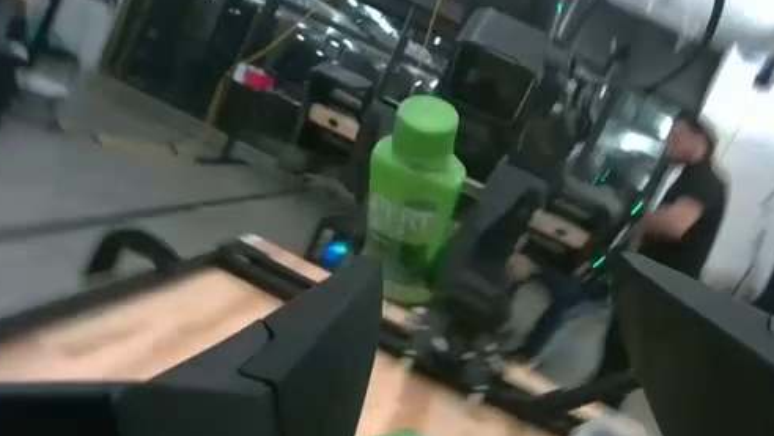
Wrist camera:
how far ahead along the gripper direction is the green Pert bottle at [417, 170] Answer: ~3.1 in
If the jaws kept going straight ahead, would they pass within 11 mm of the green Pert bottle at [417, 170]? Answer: no
